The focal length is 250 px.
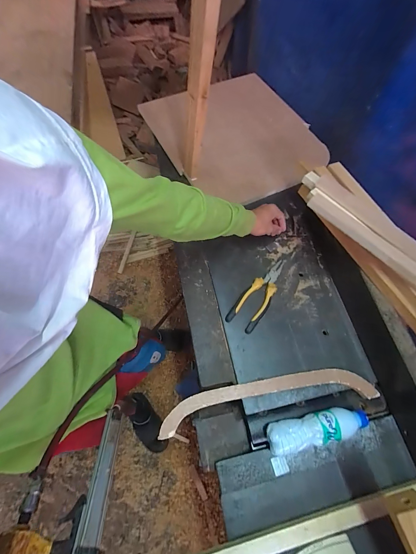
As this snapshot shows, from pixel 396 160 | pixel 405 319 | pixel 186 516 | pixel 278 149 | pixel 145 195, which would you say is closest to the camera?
pixel 145 195

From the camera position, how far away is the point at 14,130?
0.167 metres

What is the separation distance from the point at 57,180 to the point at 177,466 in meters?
1.328

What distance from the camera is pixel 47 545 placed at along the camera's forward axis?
0.339 meters

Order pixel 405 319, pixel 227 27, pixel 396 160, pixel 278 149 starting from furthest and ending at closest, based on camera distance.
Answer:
pixel 227 27
pixel 396 160
pixel 278 149
pixel 405 319

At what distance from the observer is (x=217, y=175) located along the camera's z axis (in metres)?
0.753

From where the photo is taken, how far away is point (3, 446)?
0.339 m

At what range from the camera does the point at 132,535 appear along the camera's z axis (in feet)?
3.500

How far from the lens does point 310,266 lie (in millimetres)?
657

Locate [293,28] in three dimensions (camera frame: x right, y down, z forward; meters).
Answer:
(0.412, -1.194, 1.223)

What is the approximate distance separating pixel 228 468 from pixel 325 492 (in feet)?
0.581

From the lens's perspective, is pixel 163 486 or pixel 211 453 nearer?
pixel 211 453

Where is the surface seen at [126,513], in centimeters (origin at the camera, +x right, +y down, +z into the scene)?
(-34.9, 101.9, 109.5)

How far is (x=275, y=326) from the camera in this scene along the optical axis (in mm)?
593

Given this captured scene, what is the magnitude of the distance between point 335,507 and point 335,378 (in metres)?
0.213

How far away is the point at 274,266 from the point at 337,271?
0.521 feet

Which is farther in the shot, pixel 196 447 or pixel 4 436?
pixel 196 447

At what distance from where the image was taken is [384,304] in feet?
1.679

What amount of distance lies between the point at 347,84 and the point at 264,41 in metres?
0.622

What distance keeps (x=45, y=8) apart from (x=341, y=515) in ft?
7.684

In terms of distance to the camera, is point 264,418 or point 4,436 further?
point 264,418

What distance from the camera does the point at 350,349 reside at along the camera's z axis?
0.568 m

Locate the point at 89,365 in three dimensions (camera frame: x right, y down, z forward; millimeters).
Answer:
(-226, 169, 486)
